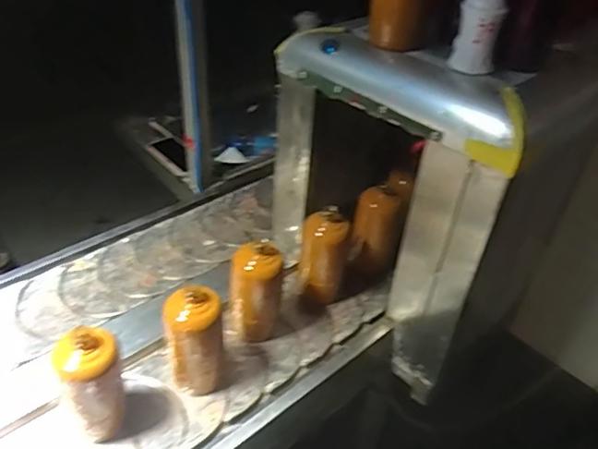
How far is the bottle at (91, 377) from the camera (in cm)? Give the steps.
Edge pixels: (81, 325), (94, 442)
Actual size: about 15.7 cm
Apparent size = sqrt((94 - 81)^2 + (442 - 325)^2) = 118 px
Focal length: about 550 px
Distance = focal length * actual size / apparent size = 550 * 15.7 / 118 = 73.2 cm
